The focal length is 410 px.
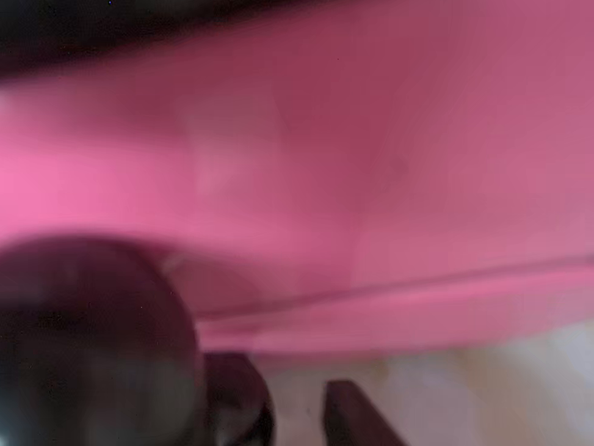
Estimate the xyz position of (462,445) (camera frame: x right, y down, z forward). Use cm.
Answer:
(4.0, 5.2, 12.1)

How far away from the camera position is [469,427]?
123 millimetres

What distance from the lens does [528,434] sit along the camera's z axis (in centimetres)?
12.4

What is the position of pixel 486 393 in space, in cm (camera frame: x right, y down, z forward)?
(4.9, 4.2, 12.7)

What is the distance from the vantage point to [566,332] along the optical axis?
0.135 meters

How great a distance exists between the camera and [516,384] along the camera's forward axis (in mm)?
129

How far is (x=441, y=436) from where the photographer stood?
0.396 ft

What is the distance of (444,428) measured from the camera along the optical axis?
12.2 centimetres

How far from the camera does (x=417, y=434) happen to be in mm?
120

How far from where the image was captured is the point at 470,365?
0.129 m

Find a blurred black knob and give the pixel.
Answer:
(40, 392)

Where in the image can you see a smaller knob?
[234,434]
